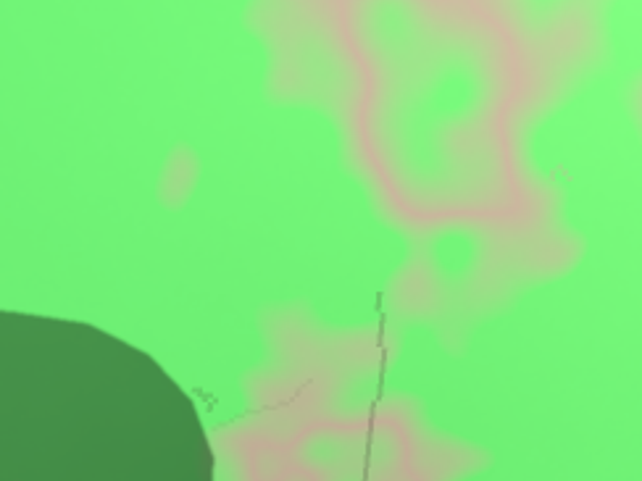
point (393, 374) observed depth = 103 mm.
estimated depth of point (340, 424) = 104 mm.
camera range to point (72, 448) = 104 mm.
